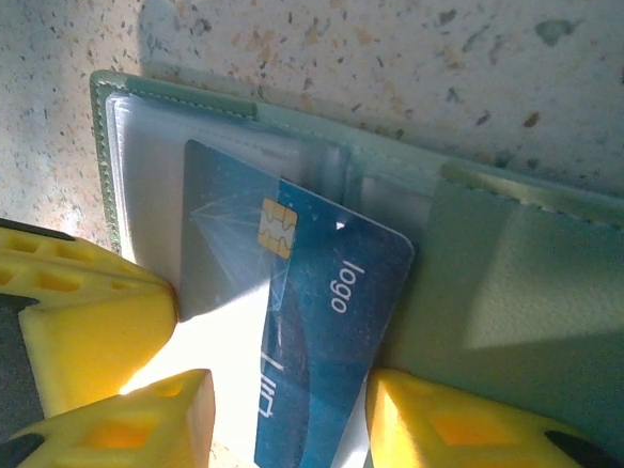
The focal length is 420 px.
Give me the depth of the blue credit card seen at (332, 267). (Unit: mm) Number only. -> 78
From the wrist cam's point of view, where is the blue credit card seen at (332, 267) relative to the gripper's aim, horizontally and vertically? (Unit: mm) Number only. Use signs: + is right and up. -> (8, 32)
